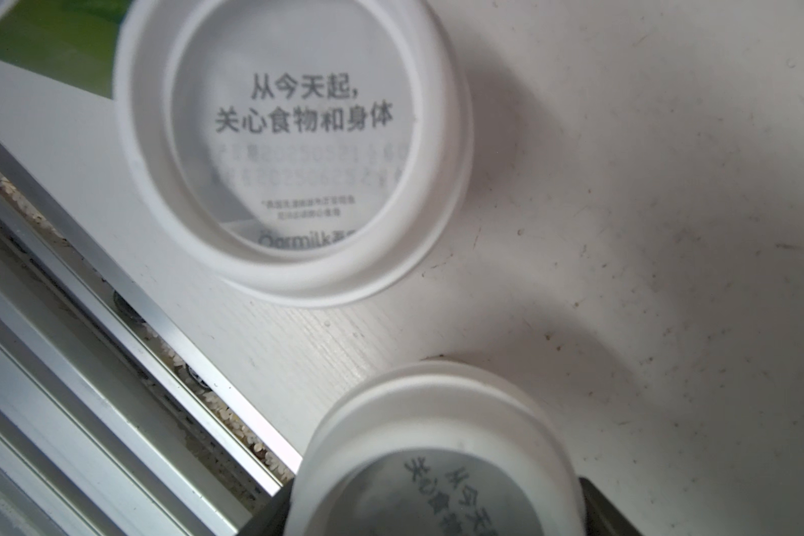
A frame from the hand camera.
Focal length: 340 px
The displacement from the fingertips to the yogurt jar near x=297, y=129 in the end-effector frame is 0.030 m left, 0.086 m up and 0.018 m forward.
